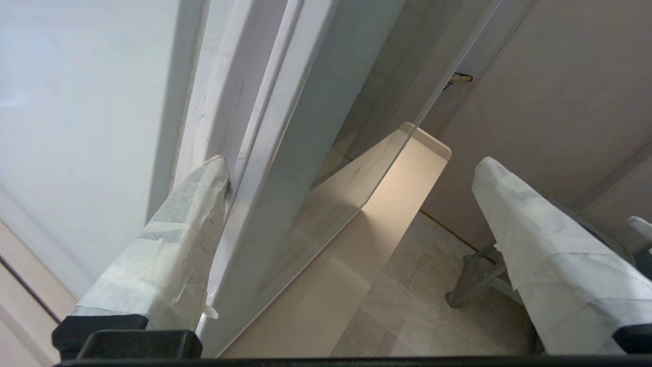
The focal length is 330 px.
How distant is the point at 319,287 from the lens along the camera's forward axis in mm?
399

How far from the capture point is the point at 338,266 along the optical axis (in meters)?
0.44
